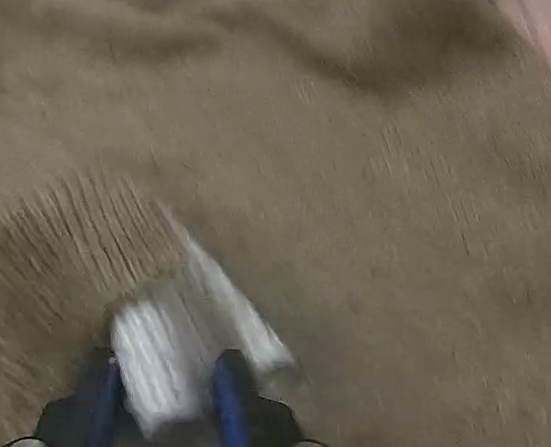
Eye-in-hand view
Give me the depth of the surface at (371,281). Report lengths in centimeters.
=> 12.8 cm or so.
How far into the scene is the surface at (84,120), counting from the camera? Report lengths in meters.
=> Roughly 0.212 m from the viewpoint.
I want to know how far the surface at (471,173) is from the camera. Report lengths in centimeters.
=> I'd estimate 14.1 cm.
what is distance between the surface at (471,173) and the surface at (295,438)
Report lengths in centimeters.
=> About 10.0 cm, straight-line.
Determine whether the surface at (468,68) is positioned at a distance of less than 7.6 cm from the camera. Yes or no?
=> No.
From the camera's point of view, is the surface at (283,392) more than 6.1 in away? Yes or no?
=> No.
